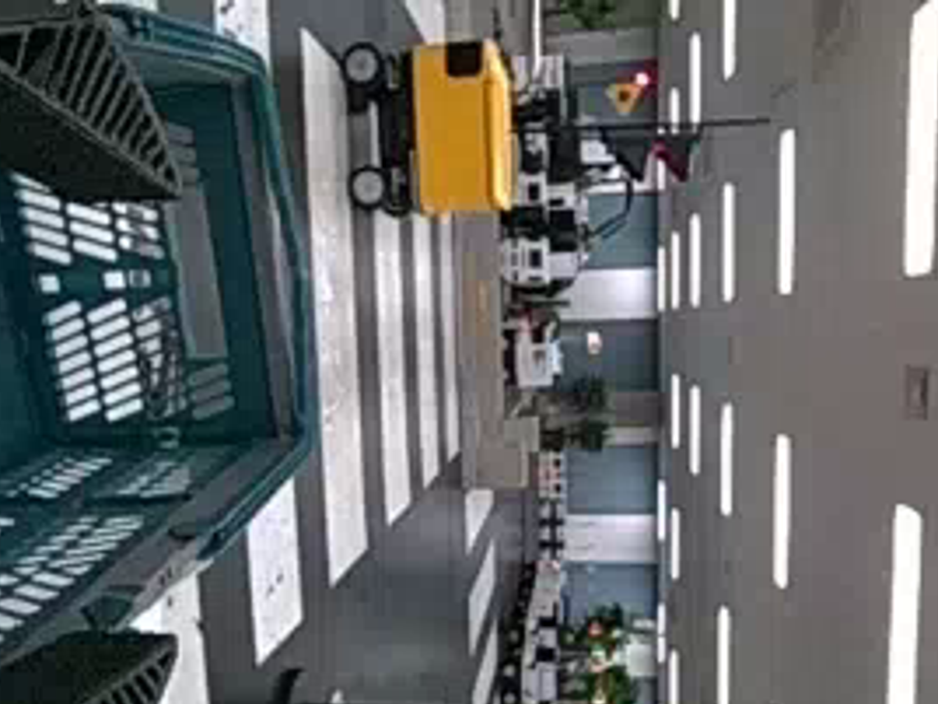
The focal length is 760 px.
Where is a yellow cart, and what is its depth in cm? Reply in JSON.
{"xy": [439, 89], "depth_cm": 332.7}
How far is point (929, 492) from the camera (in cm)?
358.4
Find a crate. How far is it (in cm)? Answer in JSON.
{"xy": [71, 341], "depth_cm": 40.5}
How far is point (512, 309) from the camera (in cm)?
959.5
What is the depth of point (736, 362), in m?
7.805
